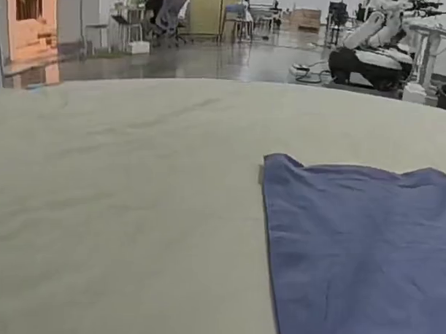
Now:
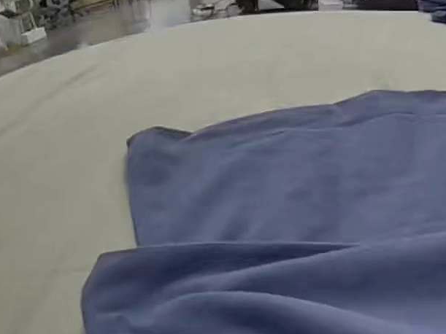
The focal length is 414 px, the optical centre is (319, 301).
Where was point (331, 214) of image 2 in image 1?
[384, 230]
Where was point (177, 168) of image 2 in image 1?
[293, 184]
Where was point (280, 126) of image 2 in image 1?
[362, 178]
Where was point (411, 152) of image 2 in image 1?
[442, 211]
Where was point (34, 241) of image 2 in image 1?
[193, 198]
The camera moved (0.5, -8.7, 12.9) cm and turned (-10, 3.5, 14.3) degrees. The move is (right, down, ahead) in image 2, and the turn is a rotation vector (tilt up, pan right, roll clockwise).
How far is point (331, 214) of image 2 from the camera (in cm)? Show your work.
Match in image 1: (384, 230)
Lens distortion: small
With the camera's turn undone = (384, 230) rotated by (10, -3.5, -14.3) degrees = (332, 142)
Disparity in y = 142 - 214 = -72 px
Pixels from centre = 142 - 301 = -159 px
Depth = (focal length × move down - pixels from centre × move ahead) / disparity = (414 × (-8.7) - (-159) × 12.9) / (-72) = (-3601.8 - (-2051.1)) / (-72) = -1550.7 / (-72) = 21.5 cm
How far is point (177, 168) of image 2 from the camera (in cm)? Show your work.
Match in image 1: (293, 184)
Lens distortion: too large to triangulate
Depth by eye ≈ 24.8 cm
